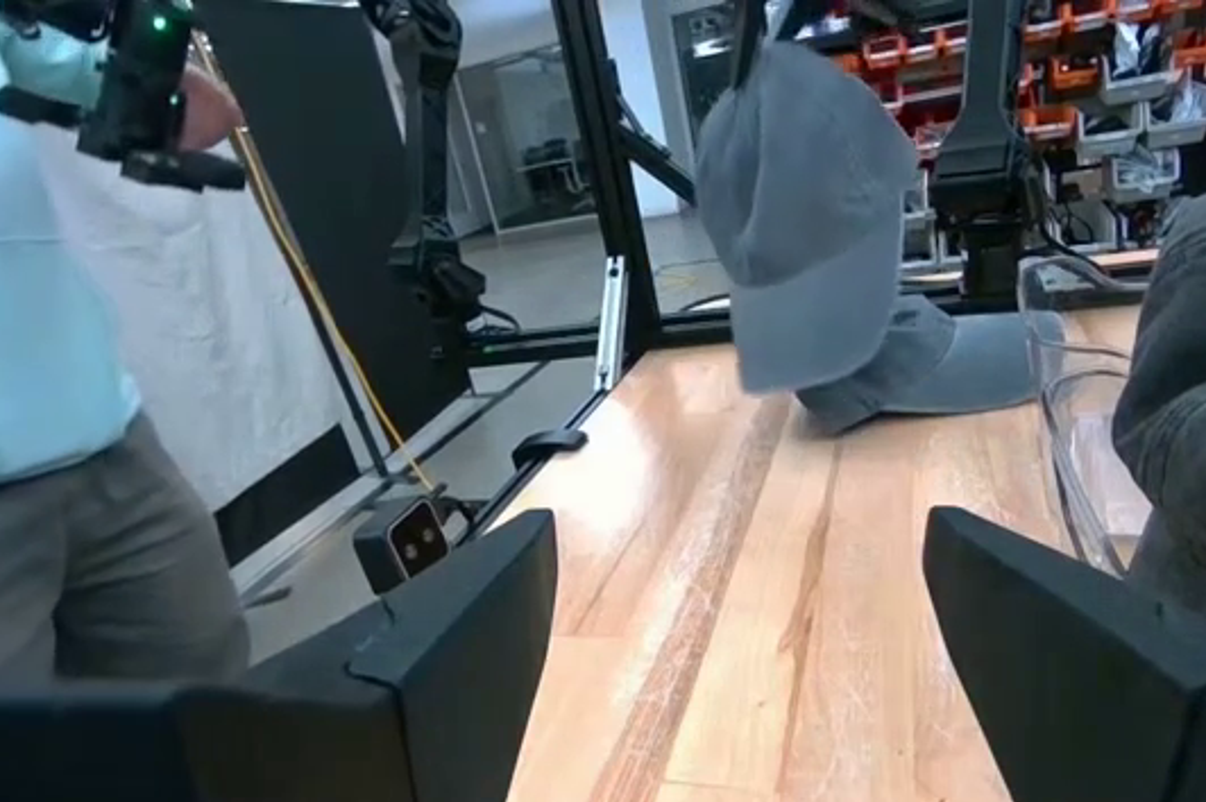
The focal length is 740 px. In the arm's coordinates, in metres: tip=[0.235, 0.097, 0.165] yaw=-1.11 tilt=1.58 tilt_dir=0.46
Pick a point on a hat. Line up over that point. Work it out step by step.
Hat: pixel (805, 150)
Going straight down, the gripper lands: below the picture
Gap right in the picture ≈ 0.083 m
Gap up in the picture ≈ 0.382 m
Picture right, in the arm's axes = (cos(yaw), sin(yaw)) = (cos(-1.11), sin(-1.11)) = (0.445, -0.896)
Picture up, in the arm's axes = (-sin(yaw), cos(yaw)) = (0.896, 0.445)
Move = gap right × picture right + gap up × picture up = 0.083 × (0.445, -0.896) + 0.382 × (0.896, 0.445) = (0.379, 0.096) m
Target = tip + move = (0.235, 0.097) + (0.379, 0.096) = (0.614, 0.193) m
Length of the move = √(0.379² + 0.096²) = 0.391 m
Lined up to begin with (within 0.02 m)? 0.391 ≥ 0.02, so no
